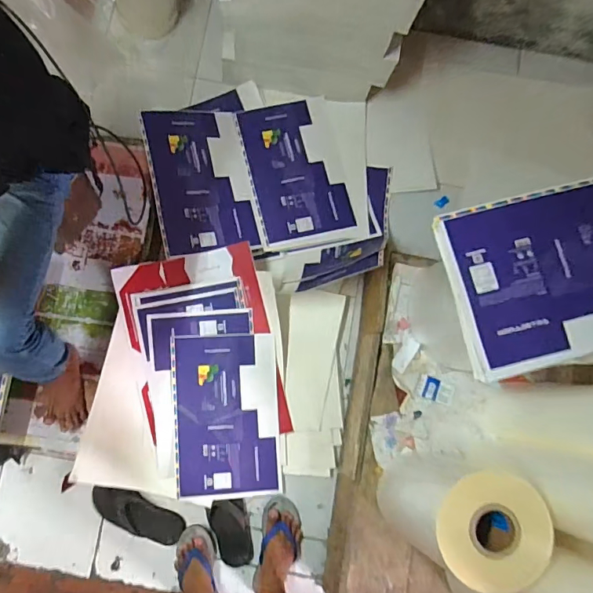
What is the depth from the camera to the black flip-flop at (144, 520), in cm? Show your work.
Edge pixels: (92, 491), (180, 538)
Actual span across the line of sight ≈ 26.6 cm
Span in pixels = √((180 − 92)² + (538 − 491)²) = 100 px
Focal length ≈ 440 px
Distance from the camera = focal length × actual span ÷ span in pixels = 440 × 26.6 ÷ 100 = 117.0 cm
